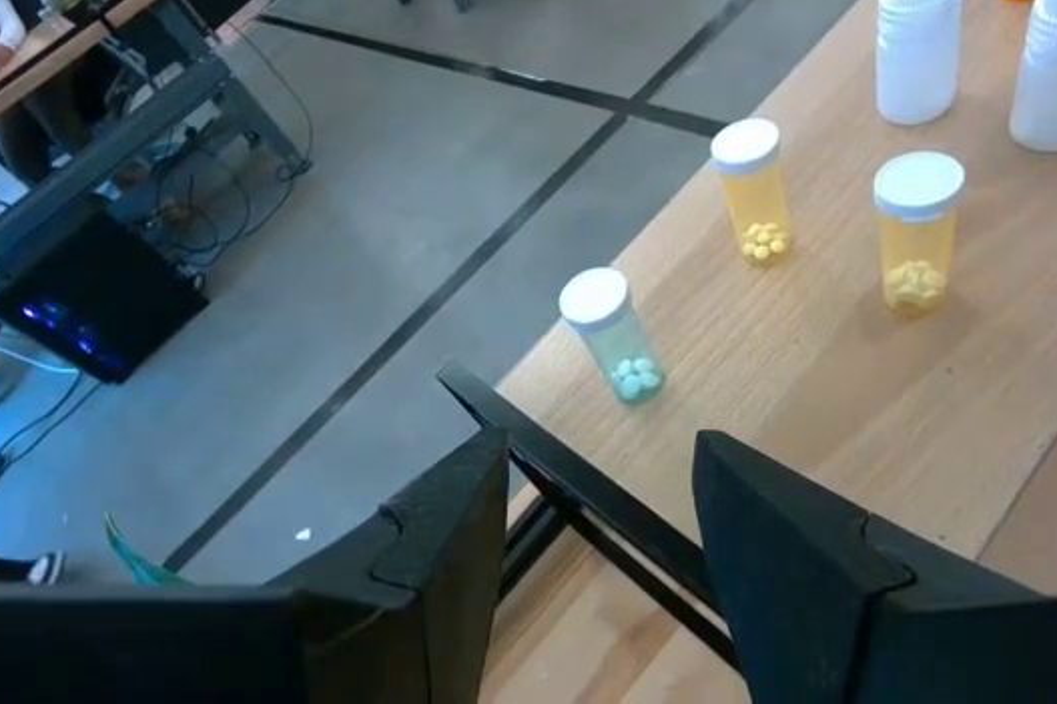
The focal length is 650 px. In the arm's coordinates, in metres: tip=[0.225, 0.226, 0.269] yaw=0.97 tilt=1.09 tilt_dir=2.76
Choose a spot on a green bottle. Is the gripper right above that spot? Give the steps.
Green bottle: pixel (608, 333)
Where the gripper would land: (751, 664)
Error right in the picture ≈ -0.024 m
Error up in the picture ≈ 0.104 m
Picture right, in the arm's axes = (cos(yaw), sin(yaw)) = (cos(0.97), sin(0.97)) = (0.565, 0.825)
Picture up, in the arm's axes = (-sin(yaw), cos(yaw)) = (-0.825, 0.565)
Move = error right · picture right + error up · picture up = -0.024 · (0.565, 0.825) + 0.104 · (-0.825, 0.565) = (-0.099, 0.039) m
Target = tip + move = (0.225, 0.226) + (-0.099, 0.039) = (0.126, 0.265) m
Distance to move = √((-0.099)² + 0.039²) = 0.106 m
Lined up (within 0.02 m)? 0.106 ≥ 0.02, so no
